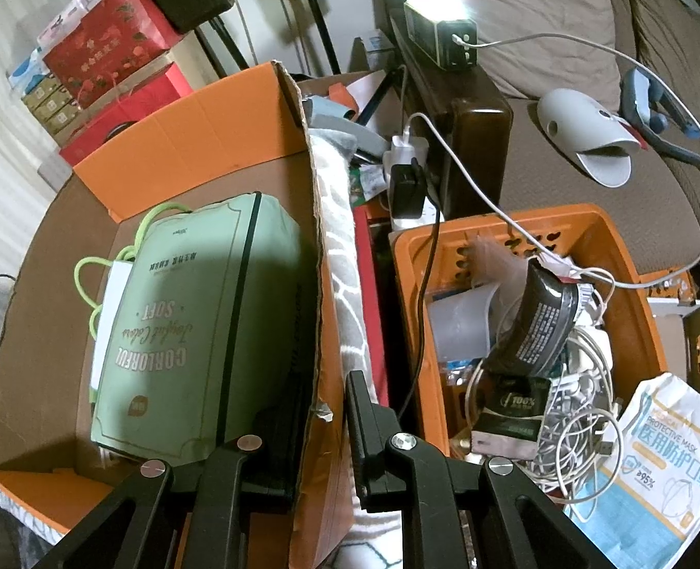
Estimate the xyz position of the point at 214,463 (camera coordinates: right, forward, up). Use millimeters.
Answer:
(-33, 64, -44)

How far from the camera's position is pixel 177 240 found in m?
0.132

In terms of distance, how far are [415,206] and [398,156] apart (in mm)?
84

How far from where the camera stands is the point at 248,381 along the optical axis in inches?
3.93

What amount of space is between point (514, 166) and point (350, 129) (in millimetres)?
288

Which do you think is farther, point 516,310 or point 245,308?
point 516,310

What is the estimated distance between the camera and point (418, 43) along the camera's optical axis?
0.386m

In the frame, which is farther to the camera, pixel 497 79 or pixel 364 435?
pixel 497 79

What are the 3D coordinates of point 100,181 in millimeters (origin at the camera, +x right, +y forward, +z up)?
(-250, 238, 110)

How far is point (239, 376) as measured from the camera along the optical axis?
0.324 feet

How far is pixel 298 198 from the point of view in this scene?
0.239 m

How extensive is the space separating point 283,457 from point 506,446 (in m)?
0.181

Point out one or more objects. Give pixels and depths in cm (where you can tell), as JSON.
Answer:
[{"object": "orange plastic crate", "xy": [604, 246]}, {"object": "green cord", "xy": [141, 233]}, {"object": "face mask pack", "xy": [666, 474]}, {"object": "dark pouch", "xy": [542, 319], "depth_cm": 20.7}, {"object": "lit lamp", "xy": [439, 24]}]

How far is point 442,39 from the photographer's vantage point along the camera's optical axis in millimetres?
304

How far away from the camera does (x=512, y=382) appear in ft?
0.768

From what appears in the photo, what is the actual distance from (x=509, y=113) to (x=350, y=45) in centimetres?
79.1

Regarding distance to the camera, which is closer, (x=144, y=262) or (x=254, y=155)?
(x=144, y=262)

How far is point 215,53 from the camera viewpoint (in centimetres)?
68.6
